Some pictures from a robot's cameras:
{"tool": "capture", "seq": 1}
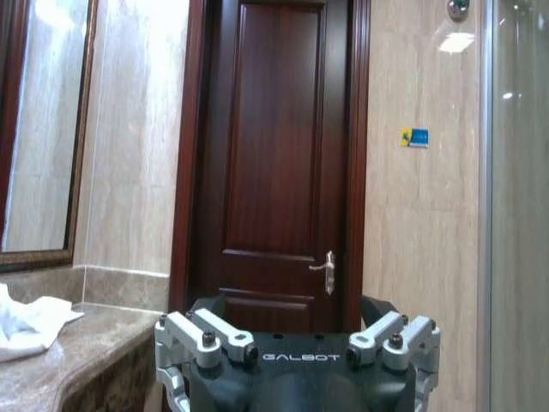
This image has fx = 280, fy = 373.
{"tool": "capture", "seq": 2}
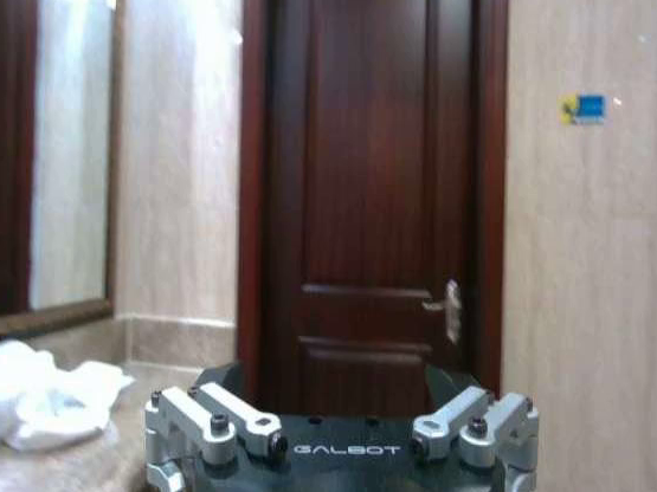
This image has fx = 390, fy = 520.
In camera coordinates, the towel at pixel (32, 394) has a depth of 27.9 inches.
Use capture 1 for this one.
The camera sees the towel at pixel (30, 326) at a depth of 30.6 inches.
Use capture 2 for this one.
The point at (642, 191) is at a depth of 44.8 inches.
